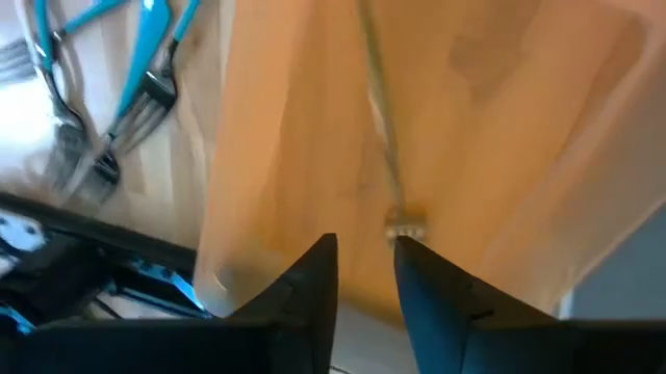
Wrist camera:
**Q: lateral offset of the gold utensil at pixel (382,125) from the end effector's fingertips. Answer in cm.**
right: 1.8 cm

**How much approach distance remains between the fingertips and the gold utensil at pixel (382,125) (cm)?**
around 11.1 cm

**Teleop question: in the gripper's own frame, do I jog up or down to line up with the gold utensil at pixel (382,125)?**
up

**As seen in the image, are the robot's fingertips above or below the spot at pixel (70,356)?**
above

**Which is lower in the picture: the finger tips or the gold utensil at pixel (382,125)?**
the finger tips

